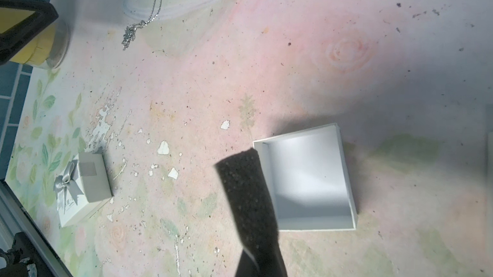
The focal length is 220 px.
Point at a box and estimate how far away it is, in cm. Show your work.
Location: (89, 175)
Edges: (74, 158), (88, 216)
Apparent size = sqrt((88 - 74)^2 + (216 - 158)^2) = 60 px
Actual size: about 8.2 cm
Distance = focal length * actual size / apparent size = 220 * 8.2 / 60 = 30.1 cm
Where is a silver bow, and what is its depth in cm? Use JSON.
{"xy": [66, 183], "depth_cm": 31.2}
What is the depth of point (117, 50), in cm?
35.7
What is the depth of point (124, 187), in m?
0.314
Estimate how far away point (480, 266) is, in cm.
14.3
